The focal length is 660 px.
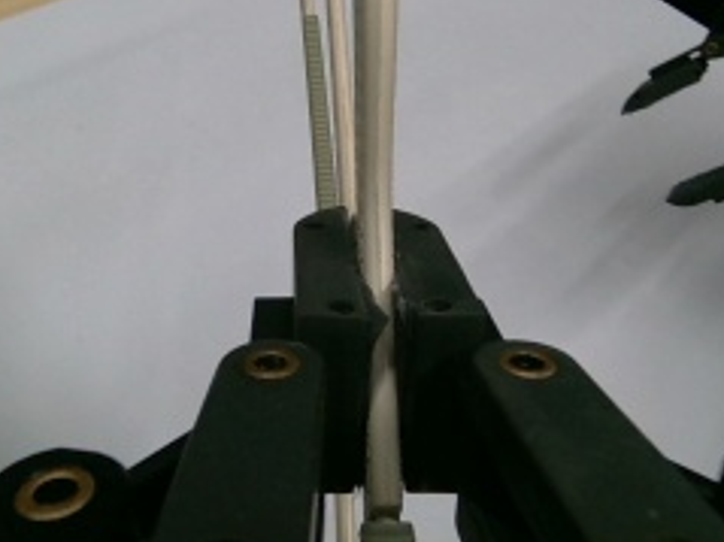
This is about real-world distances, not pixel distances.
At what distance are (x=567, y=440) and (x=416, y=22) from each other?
469 millimetres

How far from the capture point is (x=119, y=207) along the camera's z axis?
34.5 cm

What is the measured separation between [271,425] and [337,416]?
0.063 feet

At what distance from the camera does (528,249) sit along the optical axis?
39.0 cm

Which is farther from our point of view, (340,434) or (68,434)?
(68,434)

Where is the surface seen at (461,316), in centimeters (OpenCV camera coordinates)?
(1.3, 0.6, 8.5)

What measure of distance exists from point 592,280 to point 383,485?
1.081 feet

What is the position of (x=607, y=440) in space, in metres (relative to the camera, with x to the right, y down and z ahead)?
(0.024, 0.017, 0.066)

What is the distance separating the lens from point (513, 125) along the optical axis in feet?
1.466

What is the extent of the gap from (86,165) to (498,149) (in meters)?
0.253

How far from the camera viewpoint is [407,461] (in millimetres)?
89

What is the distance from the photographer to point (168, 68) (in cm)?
41.0

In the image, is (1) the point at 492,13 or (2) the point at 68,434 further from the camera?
(1) the point at 492,13

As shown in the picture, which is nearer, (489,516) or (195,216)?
(489,516)

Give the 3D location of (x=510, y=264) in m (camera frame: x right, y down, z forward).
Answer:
(0.083, -0.004, 0.380)

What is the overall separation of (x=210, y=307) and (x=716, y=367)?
275 mm

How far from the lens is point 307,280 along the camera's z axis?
3.61 inches

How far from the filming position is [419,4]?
0.503 m

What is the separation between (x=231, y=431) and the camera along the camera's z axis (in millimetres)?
65

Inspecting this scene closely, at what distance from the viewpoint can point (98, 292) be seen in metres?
0.316

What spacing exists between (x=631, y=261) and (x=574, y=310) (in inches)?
2.31

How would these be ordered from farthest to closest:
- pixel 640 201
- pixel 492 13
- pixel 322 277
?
pixel 492 13 → pixel 640 201 → pixel 322 277

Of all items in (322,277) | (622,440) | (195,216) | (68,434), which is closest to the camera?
(622,440)
